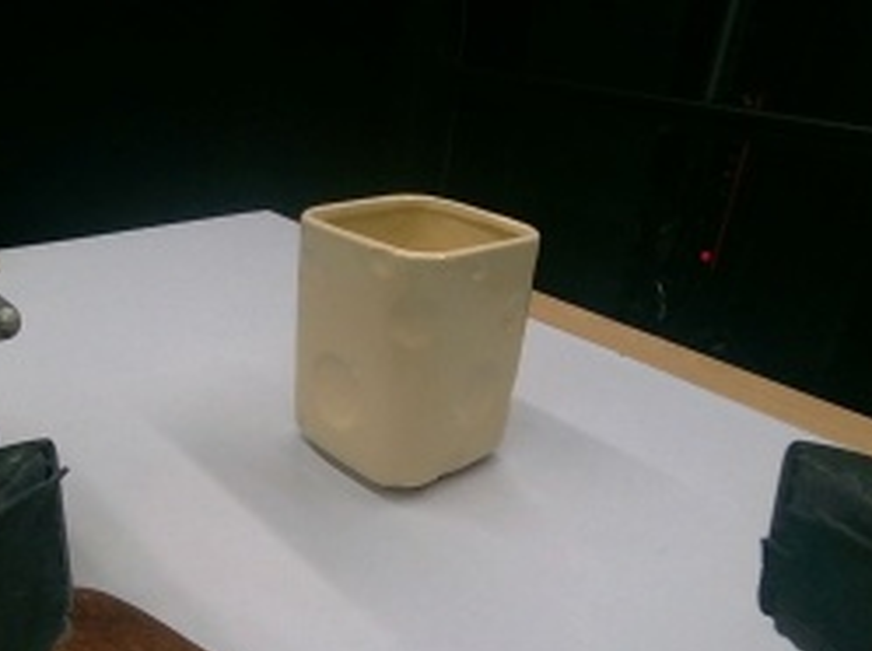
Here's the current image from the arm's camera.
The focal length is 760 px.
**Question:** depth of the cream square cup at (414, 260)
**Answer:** I'd estimate 27.8cm.

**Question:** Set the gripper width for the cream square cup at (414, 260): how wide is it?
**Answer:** My estimate is 9.7cm.

